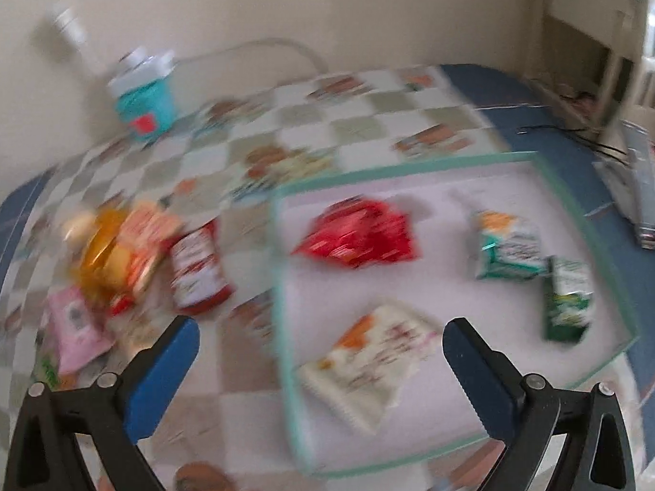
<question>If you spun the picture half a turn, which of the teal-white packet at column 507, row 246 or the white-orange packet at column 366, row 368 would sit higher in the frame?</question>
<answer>the white-orange packet</answer>
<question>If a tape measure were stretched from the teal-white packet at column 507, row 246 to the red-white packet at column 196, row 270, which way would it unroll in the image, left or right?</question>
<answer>left</answer>
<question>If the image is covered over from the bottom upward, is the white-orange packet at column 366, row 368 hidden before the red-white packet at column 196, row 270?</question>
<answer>yes</answer>
